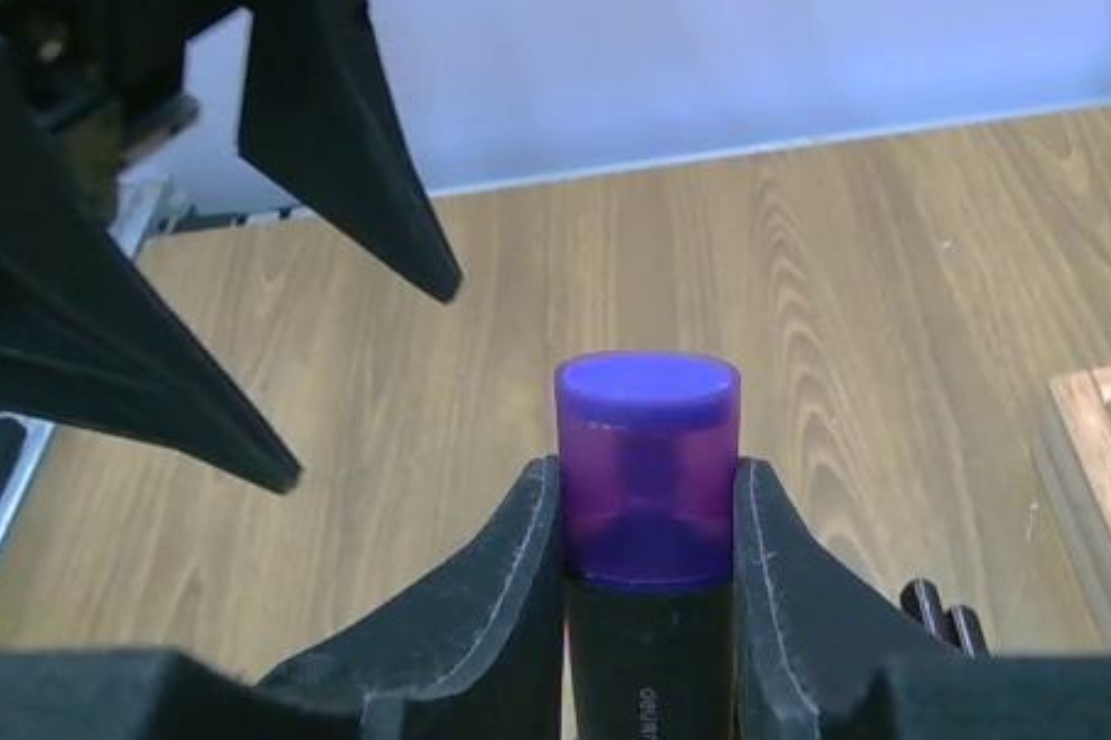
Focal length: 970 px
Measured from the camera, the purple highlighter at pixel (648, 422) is 13 cm away.
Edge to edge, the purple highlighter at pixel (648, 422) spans 2 cm.
